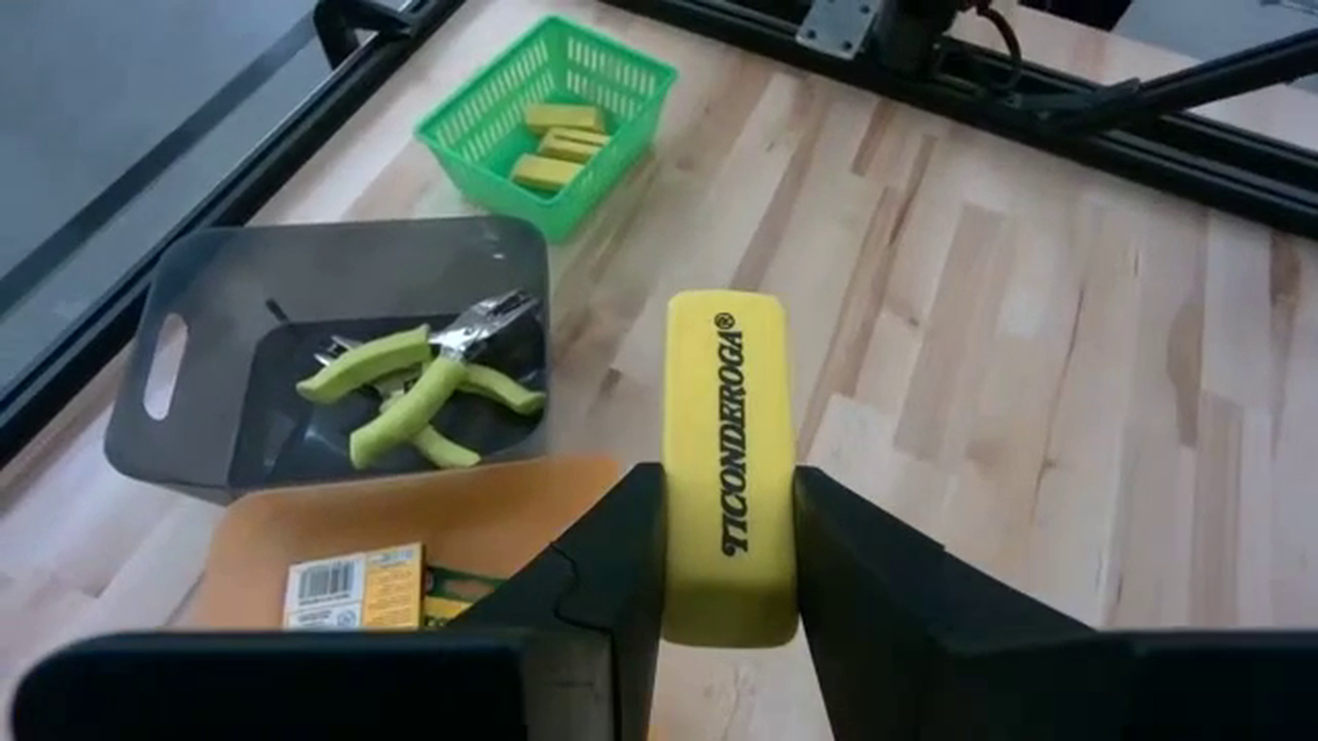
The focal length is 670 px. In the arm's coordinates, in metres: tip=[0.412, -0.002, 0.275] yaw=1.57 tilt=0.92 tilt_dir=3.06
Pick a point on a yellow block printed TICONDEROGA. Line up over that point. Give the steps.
Yellow block printed TICONDEROGA: at (725, 464)
Going straight down, the gripper lands at: (726, 495)
Error right in the picture ≈ -0.002 m
Error up in the picture ≈ 0.001 m
Picture right, in the arm's axes = (cos(yaw), sin(yaw)) = (cos(1.57), sin(1.57)) = (0.001, 1.000)
Picture up, in the arm's axes = (-sin(yaw), cos(yaw)) = (-1.000, 0.001)
Move = error right * picture right + error up * picture up = -0.002 * (0.001, 1.000) + 0.001 * (-1.000, 0.001) = (-0.001, -0.002) m
Goal = tip + move = (0.412, -0.002) + (-0.001, -0.002) = (0.411, -0.004) m
Distance to move = sqrt((-0.001)^2 + (-0.002)^2) = 0.002 m
Lined up already (within 0.02 m)? 0.002 < 0.02, so yes
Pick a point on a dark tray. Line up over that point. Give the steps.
Dark tray: at (196, 402)
Going straight down, the gripper lands at: (726, 495)
Error right in the picture ≈ -0.234 m
Error up in the picture ≈ 0.134 m
Picture right, in the arm's axes = (cos(yaw), sin(yaw)) = (cos(1.57), sin(1.57)) = (0.001, 1.000)
Picture up, in the arm's axes = (-sin(yaw), cos(yaw)) = (-1.000, 0.001)
Move = error right * picture right + error up * picture up = -0.234 * (0.001, 1.000) + 0.134 * (-1.000, 0.001) = (-0.134, -0.234) m
Goal = tip + move = (0.412, -0.002) + (-0.134, -0.234) = (0.278, -0.236) m
Distance to move = sqrt((-0.134)^2 + (-0.234)^2) = 0.270 m
Lined up already (within 0.02 m)? 0.270 >= 0.02, so no
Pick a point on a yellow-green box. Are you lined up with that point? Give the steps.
Yellow-green box: at (355, 587)
Going straight down, the gripper lands at: (726, 495)
Error right in the picture ≈ -0.135 m
Error up in the picture ≈ 0.045 m, after correcting for the viewing angle (in raw pixels, the point is below the landing spot)
Picture right, in the arm's axes = (cos(yaw), sin(yaw)) = (cos(1.57), sin(1.57)) = (0.001, 1.000)
Picture up, in the arm's axes = (-sin(yaw), cos(yaw)) = (-1.000, 0.001)
Move = error right * picture right + error up * picture up = -0.135 * (0.001, 1.000) + 0.045 * (-1.000, 0.001) = (-0.045, -0.135) m
Goal = tip + move = (0.412, -0.002) + (-0.045, -0.135) = (0.367, -0.137) m
Distance to move = sqrt((-0.045)^2 + (-0.135)^2) = 0.142 m
Lined up (within 0.02 m)? 0.142 >= 0.02, so no
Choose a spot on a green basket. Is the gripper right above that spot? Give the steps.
Green basket: at (474, 126)
Going straight down, the gripper lands at: (726, 495)
Error right in the picture ≈ -0.119 m
Error up in the picture ≈ 0.345 m
Picture right, in the arm's axes = (cos(yaw), sin(yaw)) = (cos(1.57), sin(1.57)) = (0.001, 1.000)
Picture up, in the arm's axes = (-sin(yaw), cos(yaw)) = (-1.000, 0.001)
Move = error right * picture right + error up * picture up = -0.119 * (0.001, 1.000) + 0.345 * (-1.000, 0.001) = (-0.345, -0.119) m
Goal = tip + move = (0.412, -0.002) + (-0.345, -0.119) = (0.067, -0.121) m
Distance to move = sqrt((-0.345)^2 + (-0.119)^2) = 0.365 m
Lined up (within 0.02 m)? 0.365 >= 0.02, so no
